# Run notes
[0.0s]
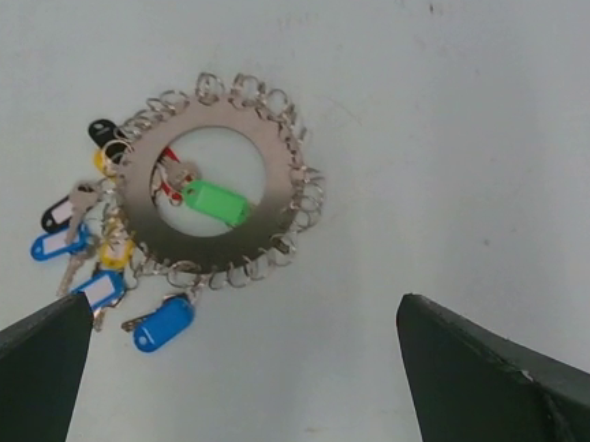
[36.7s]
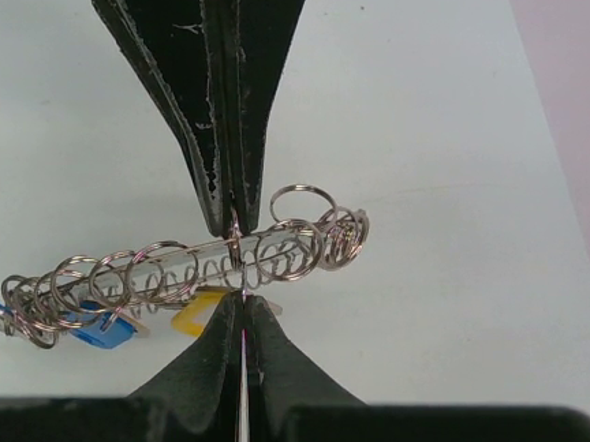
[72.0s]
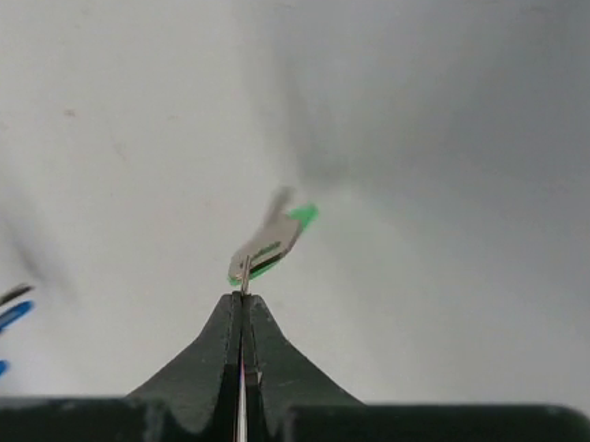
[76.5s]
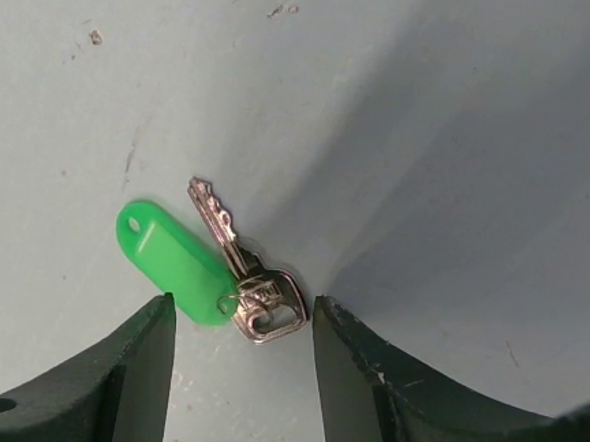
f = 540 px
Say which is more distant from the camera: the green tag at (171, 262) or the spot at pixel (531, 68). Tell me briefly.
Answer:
The green tag at (171, 262).
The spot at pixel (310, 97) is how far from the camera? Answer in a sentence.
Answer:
The depth is 0.135 m.
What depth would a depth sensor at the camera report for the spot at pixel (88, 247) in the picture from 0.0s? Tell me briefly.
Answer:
Close to 0.387 m.
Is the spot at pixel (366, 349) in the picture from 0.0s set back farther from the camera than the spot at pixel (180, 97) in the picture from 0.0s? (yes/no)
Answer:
no
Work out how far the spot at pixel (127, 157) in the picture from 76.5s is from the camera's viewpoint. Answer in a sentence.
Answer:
I'd estimate 0.162 m.
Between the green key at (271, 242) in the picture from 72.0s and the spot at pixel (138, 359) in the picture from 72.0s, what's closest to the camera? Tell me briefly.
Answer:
The green key at (271, 242) in the picture from 72.0s.
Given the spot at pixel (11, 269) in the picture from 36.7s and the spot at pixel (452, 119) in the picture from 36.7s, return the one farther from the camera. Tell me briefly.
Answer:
Farther: the spot at pixel (452, 119) in the picture from 36.7s
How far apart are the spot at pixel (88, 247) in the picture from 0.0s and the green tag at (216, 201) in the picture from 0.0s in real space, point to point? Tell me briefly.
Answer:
~0.105 m
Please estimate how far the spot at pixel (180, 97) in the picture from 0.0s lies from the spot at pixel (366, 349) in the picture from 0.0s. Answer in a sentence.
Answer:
I get 0.233 m.
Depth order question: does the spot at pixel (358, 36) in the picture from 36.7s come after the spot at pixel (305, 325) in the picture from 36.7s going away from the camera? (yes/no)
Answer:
yes
